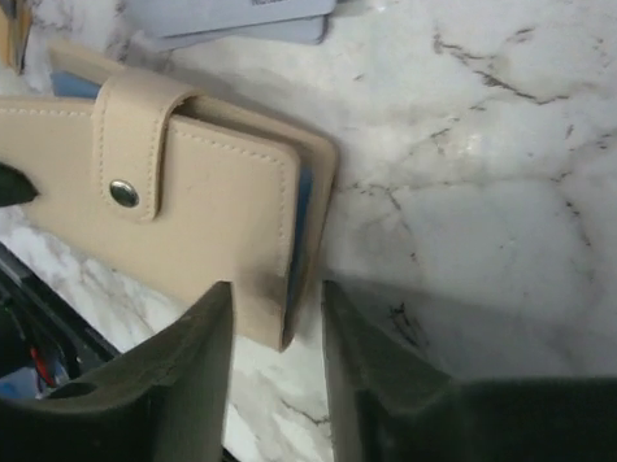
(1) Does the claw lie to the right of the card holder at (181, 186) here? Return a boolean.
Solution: True
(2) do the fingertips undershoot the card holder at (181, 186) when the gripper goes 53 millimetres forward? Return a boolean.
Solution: False
